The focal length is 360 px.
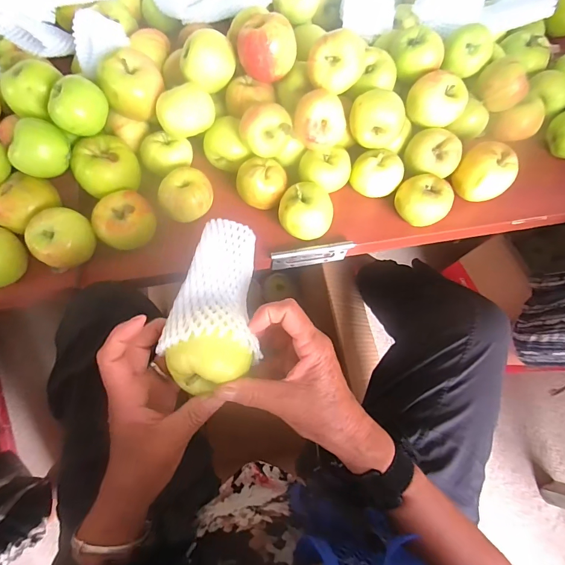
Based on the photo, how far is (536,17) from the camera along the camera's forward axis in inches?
19.23

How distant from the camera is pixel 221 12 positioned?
0.49 m

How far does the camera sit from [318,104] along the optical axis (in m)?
0.39

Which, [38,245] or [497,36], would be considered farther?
[497,36]

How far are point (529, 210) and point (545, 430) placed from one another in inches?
22.69

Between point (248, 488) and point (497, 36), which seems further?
point (497, 36)

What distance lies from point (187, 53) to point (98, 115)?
0.12 m

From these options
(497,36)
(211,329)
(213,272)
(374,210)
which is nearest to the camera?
(211,329)

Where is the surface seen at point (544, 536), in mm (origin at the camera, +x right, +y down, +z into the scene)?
(534, 519, 756)

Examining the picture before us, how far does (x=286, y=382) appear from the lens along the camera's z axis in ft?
0.88

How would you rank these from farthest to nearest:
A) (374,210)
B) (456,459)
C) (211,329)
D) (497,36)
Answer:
(497,36), (374,210), (456,459), (211,329)

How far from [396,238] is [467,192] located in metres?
0.10

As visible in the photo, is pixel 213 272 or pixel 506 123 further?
pixel 506 123

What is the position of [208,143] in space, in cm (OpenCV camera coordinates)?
(-9.2, -17.2, 44.3)

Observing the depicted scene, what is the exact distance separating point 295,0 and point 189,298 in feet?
1.47

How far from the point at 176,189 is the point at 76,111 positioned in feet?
0.41

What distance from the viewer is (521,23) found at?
49.8cm

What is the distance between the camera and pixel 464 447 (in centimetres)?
41.7

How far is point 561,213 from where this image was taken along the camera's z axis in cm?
49.3

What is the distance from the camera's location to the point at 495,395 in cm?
44.2

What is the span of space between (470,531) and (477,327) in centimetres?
24.3

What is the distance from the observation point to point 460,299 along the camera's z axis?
0.48 meters

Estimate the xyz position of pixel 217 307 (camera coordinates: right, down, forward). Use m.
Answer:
(-0.049, 0.019, 0.272)
